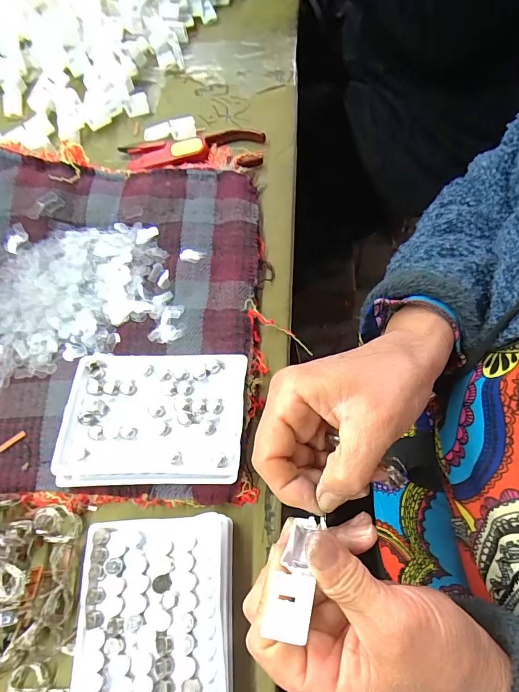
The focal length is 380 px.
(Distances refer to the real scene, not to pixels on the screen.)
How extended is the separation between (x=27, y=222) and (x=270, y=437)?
0.332 m

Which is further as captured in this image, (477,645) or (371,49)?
(371,49)

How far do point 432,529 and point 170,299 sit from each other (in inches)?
12.00

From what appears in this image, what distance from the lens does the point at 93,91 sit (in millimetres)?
551

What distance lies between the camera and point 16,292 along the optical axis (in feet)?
1.205

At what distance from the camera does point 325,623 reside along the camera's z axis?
0.168 m

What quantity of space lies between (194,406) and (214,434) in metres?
0.028

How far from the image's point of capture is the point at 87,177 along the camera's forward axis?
433mm

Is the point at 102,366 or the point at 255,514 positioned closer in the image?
the point at 255,514

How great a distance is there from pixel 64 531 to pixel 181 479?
9.6cm

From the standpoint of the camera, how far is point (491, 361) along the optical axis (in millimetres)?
220

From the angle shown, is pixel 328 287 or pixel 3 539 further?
pixel 328 287

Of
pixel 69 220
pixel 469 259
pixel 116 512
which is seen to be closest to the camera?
pixel 469 259

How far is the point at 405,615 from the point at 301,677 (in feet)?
0.176

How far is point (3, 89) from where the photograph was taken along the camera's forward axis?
569 millimetres

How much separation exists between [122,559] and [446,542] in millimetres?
258

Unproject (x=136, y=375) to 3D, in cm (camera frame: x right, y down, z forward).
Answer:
(-9.2, 2.9, 30.8)

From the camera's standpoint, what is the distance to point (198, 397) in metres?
0.289

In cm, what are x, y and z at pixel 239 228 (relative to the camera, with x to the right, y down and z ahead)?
(-1.4, -9.9, 38.3)

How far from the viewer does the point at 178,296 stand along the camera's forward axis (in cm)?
35.4

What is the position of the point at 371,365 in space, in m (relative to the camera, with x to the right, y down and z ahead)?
(0.059, 0.013, 0.192)

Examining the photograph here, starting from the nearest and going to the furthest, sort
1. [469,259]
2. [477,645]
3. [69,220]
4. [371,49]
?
1. [477,645]
2. [469,259]
3. [69,220]
4. [371,49]

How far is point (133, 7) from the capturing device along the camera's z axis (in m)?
0.584
